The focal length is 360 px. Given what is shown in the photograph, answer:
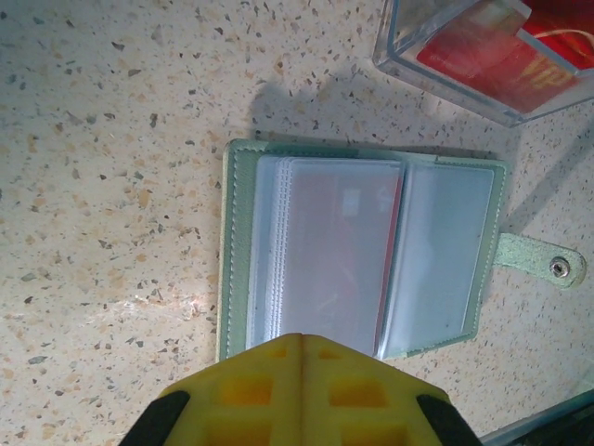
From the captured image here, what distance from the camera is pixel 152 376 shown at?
0.426ft

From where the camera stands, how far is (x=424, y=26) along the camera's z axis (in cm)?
13.5

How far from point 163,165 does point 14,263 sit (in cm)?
5.0

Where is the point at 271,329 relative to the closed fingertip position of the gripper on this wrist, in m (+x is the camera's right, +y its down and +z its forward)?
(-0.011, 0.006, 0.044)

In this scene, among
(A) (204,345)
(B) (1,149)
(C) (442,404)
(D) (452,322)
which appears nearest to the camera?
(C) (442,404)

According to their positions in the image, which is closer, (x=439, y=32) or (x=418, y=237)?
(x=439, y=32)

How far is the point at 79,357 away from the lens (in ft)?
0.382

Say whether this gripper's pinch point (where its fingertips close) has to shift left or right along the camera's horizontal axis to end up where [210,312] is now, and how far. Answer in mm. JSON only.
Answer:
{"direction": "left", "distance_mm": 34}

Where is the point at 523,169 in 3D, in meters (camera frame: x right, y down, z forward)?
(0.135, -0.031, 0.213)

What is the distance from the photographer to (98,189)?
10.8cm

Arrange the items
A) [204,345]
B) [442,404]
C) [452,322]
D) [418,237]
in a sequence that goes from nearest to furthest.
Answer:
[442,404] < [204,345] < [418,237] < [452,322]

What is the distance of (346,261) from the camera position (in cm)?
14.6

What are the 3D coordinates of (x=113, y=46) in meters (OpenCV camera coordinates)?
(-0.052, -0.050, 0.102)

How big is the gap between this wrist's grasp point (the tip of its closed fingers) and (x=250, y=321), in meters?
0.046

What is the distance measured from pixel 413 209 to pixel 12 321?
15.2cm

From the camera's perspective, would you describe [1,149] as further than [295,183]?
No

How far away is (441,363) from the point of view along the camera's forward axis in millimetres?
216

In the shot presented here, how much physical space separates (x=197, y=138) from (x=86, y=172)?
0.034 metres

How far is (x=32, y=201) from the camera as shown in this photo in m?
0.101

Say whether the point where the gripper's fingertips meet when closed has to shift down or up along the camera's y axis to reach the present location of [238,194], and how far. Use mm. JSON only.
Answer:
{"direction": "up", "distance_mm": 44}

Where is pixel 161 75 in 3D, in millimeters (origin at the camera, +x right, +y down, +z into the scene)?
(-42, -45, 110)

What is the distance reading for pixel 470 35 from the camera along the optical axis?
13.2 centimetres

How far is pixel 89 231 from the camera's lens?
11.0 centimetres

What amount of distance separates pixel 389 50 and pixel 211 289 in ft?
0.386

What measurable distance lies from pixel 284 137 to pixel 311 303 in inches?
2.53

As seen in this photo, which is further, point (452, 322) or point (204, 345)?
point (452, 322)

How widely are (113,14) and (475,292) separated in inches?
8.25
